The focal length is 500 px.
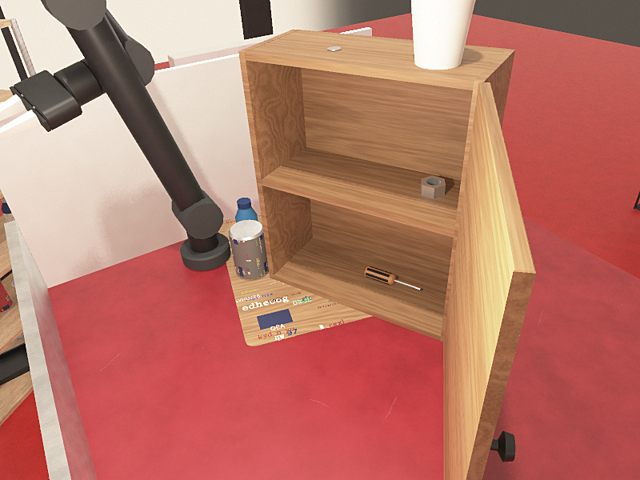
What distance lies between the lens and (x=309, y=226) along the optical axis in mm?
1126

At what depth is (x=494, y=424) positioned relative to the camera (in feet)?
1.349

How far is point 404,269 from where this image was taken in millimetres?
1045

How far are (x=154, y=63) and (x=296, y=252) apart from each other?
0.475m

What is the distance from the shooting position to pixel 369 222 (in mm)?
1043

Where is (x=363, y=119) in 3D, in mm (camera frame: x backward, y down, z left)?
(-919, -223, -81)

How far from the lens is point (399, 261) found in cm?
105.4

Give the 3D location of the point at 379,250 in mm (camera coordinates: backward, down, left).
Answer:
(-1067, 22, -128)

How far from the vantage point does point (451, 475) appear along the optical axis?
0.589 m

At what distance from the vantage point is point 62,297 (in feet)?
3.430

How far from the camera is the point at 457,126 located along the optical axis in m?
0.830

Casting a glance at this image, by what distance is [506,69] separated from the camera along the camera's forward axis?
0.710 meters

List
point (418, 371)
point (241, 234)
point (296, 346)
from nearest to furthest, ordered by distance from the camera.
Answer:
point (418, 371) → point (296, 346) → point (241, 234)

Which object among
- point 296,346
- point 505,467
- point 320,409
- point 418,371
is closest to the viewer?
point 505,467

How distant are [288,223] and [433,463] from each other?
539 mm

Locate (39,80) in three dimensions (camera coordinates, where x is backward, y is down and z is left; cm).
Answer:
(-83.3, -26.8, 47.1)

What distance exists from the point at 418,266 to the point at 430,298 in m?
0.087

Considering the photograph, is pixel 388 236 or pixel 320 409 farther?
pixel 388 236

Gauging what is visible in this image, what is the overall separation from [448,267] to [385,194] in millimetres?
243

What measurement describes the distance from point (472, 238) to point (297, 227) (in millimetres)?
566

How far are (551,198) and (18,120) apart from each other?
8.000 ft

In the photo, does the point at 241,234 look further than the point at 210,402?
Yes
